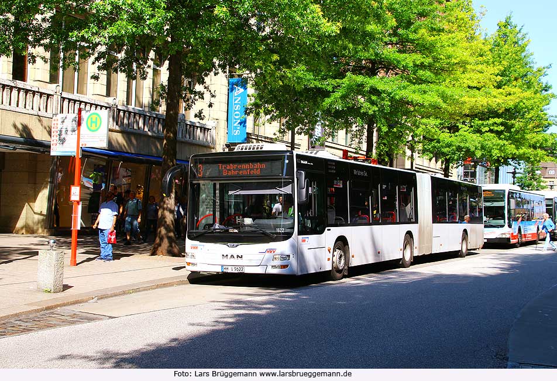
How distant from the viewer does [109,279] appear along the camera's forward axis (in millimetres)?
13164

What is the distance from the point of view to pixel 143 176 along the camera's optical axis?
27594 mm

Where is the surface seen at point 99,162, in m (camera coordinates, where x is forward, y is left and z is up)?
(24.56, 6.88, 1.05)

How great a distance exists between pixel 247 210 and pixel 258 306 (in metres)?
3.08

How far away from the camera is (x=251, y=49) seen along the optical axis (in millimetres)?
16016

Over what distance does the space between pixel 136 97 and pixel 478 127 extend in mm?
19593

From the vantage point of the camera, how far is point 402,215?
18578mm

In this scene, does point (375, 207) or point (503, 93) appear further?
point (503, 93)

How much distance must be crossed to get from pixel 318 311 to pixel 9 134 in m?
15.1

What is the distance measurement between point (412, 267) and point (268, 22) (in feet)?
27.2

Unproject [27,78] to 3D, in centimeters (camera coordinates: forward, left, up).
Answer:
(2272, 892, 399)

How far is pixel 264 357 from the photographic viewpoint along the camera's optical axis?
654 centimetres

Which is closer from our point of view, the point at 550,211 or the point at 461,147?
the point at 461,147

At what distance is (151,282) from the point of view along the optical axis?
510 inches

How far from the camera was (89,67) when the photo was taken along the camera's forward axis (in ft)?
82.9

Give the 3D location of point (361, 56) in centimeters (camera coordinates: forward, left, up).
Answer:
(2447, -316, 512)

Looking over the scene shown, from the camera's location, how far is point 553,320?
911 centimetres

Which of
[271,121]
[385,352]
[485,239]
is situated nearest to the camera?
[385,352]

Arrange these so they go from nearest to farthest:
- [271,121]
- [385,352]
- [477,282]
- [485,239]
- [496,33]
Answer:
1. [385,352]
2. [477,282]
3. [271,121]
4. [485,239]
5. [496,33]

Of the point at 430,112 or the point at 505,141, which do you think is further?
the point at 505,141

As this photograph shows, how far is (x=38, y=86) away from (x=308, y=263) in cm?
1354

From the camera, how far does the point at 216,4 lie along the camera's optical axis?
15.4 meters

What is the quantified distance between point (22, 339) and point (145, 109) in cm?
2106
